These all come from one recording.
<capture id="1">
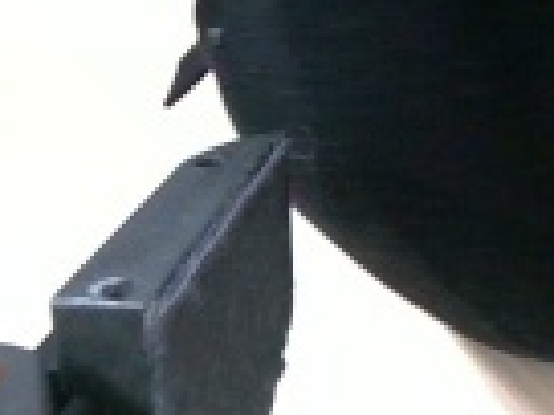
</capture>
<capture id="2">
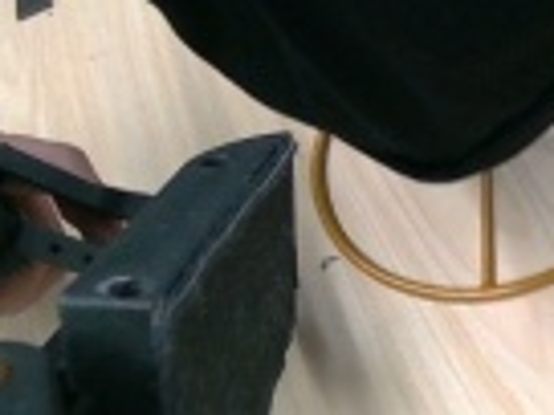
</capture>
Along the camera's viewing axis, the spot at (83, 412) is 73 mm out.
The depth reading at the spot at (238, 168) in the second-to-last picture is 93 mm.
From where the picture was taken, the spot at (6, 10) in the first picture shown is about 448 mm away.
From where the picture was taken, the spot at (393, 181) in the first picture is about 136 mm away.
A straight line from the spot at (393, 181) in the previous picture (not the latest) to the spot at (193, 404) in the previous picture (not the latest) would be 67 mm long.
